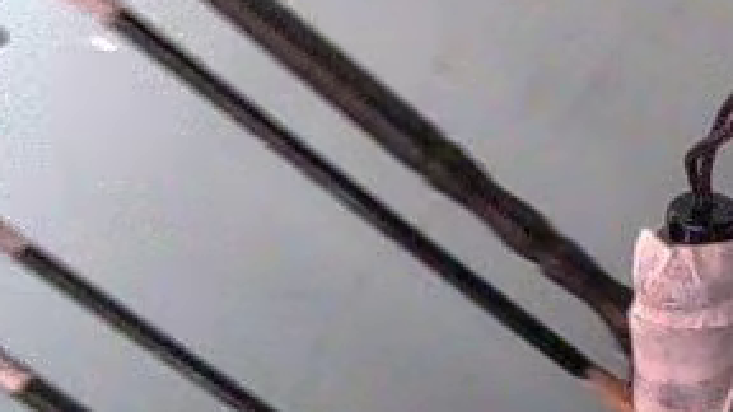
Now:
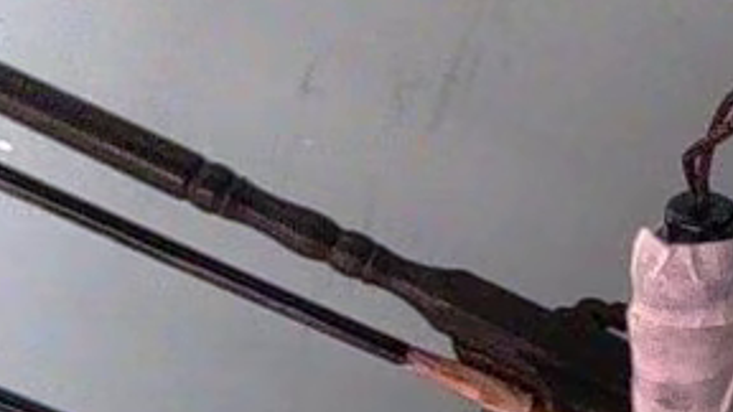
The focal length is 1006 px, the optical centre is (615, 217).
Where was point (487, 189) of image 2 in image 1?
[588, 200]
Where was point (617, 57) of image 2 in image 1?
out of view
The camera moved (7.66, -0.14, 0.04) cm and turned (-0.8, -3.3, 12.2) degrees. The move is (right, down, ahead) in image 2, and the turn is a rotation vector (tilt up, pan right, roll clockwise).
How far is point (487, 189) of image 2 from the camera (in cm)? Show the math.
Match in image 1: (588, 200)
Lens distortion: small
Corrected for the turn = (588, 200) rotated by (0.8, 3.3, -12.2) degrees = (641, 186)
Disparity in x = 641 - 487 = 154 px
Pixels from centre = 641 - 615 = 26 px
Depth = (focal length * move right - pixels from centre * move ahead) / disparity = (1006 * 7.66 - 26 * 0.04) / 154 = (7705.96 - 1.04) / 154 = 7704.92 / 154 = 50.0 cm
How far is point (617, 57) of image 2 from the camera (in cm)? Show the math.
Match in image 1: out of view, so can't triangulate
Depth ≈ 43.1 cm
